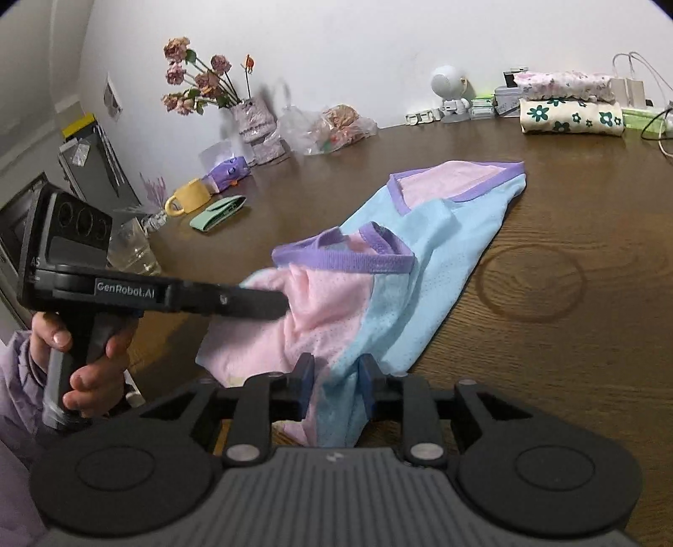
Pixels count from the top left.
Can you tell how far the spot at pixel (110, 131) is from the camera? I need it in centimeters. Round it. approx. 214 cm
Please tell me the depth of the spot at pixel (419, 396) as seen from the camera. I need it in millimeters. approx. 82 mm
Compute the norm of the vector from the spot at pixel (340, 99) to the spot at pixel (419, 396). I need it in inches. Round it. approx. 36 in
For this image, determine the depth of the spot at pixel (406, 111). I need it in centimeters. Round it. approx. 72 cm
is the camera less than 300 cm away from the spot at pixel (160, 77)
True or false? true
